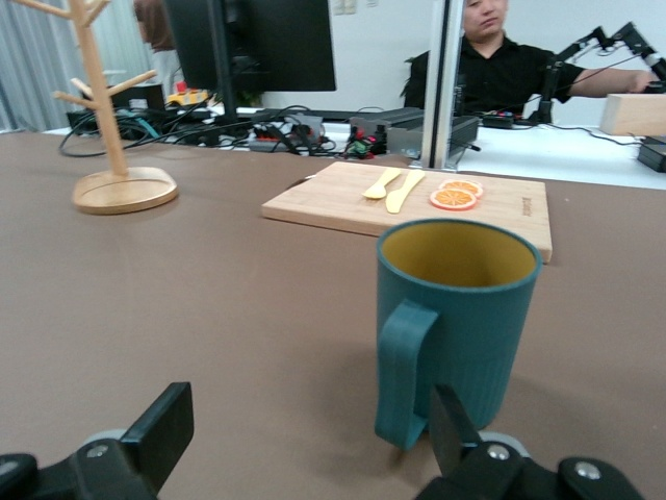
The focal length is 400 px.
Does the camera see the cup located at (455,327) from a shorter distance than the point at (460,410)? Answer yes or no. no
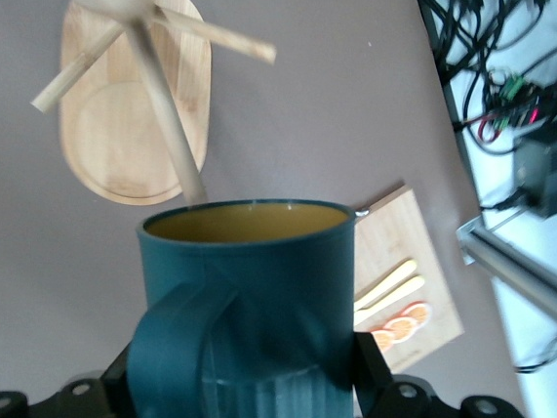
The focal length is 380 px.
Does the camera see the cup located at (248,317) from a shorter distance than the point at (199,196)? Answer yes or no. yes
